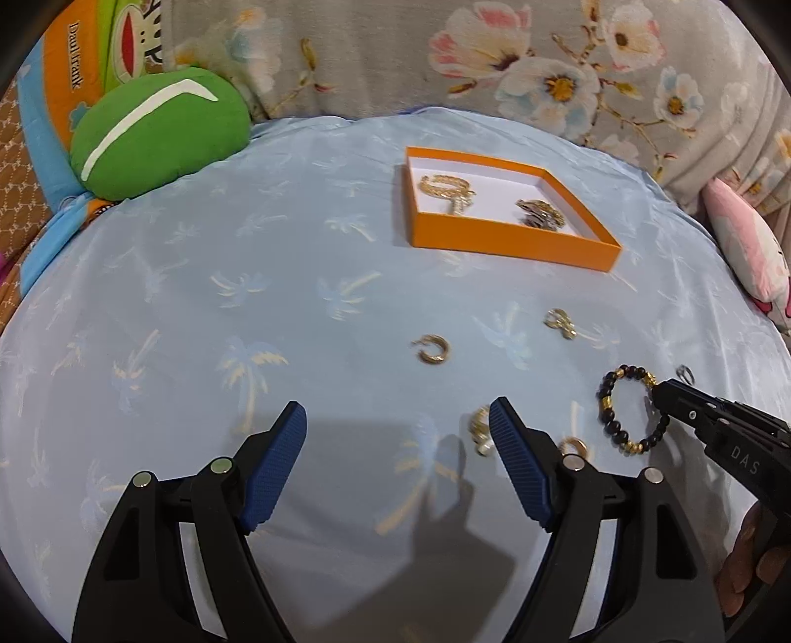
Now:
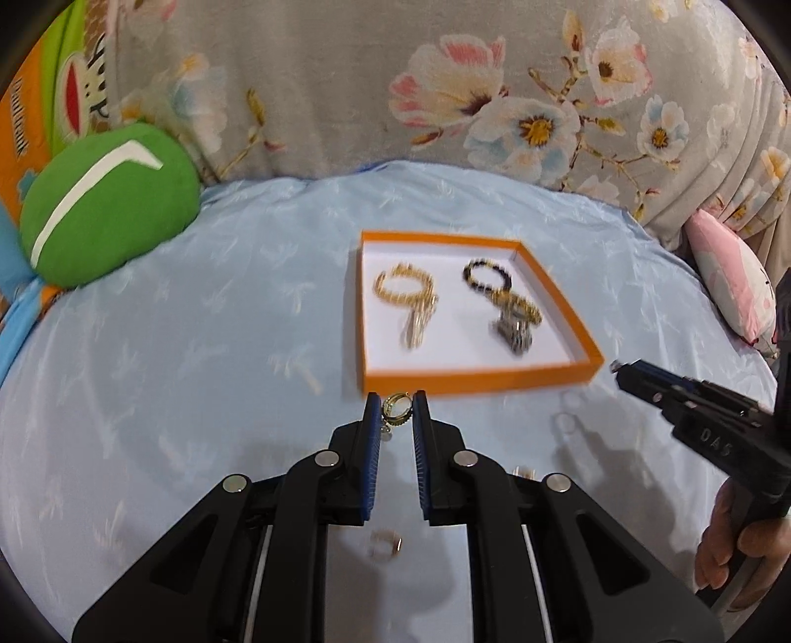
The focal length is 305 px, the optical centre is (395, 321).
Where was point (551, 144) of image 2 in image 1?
[574, 101]
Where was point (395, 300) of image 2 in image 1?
[438, 192]
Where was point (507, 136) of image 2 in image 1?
[534, 92]
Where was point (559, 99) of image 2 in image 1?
[580, 62]
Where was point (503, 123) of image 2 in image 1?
[530, 80]
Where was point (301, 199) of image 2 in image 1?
[349, 129]
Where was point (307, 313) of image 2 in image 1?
[360, 197]
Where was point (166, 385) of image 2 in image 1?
[224, 241]
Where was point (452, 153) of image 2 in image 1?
[485, 103]
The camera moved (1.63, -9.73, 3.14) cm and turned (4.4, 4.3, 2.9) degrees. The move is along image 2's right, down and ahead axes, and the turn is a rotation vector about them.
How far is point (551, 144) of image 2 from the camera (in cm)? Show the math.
In image 1: (574, 101)
Lens distortion: too large to triangulate
Depth ≈ 43.7 cm
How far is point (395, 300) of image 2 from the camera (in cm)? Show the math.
In image 1: (438, 192)
Lens distortion: too large to triangulate
Depth ≈ 29.3 cm
